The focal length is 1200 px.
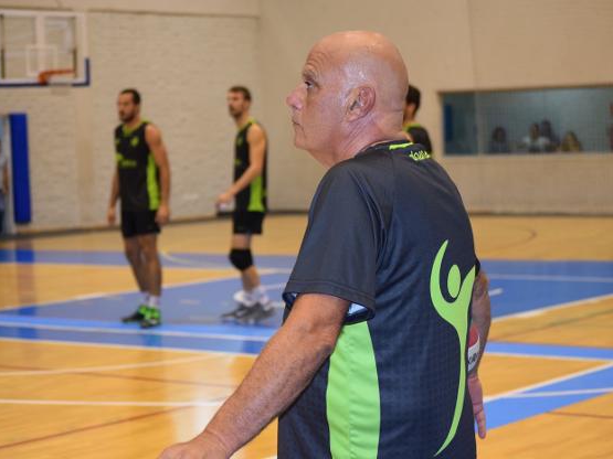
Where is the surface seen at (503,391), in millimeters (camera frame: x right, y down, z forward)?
(1215, 1000, 7427)

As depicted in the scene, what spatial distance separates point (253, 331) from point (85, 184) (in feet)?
43.5

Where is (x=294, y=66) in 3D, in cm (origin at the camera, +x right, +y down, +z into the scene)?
(-26, -343, 2527)

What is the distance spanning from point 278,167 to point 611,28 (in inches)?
385

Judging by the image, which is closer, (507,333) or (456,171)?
(507,333)

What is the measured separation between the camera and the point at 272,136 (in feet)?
86.2

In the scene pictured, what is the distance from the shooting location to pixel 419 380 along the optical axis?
2512 mm

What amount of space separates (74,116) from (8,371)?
14.3 meters

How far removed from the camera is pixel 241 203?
1086cm

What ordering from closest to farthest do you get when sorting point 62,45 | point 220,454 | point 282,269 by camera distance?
point 220,454
point 282,269
point 62,45

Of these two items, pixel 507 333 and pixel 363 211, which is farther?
pixel 507 333

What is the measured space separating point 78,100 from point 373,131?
20550 mm

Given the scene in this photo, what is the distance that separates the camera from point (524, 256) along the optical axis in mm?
15676

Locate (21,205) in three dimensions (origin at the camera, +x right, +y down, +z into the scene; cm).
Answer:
(-518, -43, 2182)

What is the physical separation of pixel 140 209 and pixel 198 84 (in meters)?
14.0

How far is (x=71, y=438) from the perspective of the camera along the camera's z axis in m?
6.53

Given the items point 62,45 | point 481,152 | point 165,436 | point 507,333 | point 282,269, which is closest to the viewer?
point 165,436

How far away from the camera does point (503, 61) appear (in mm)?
22067

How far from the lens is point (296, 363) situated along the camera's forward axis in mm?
2322

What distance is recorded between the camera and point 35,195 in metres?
22.1

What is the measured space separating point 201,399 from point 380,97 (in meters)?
5.15

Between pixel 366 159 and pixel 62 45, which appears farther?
pixel 62 45

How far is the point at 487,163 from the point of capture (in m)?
23.0
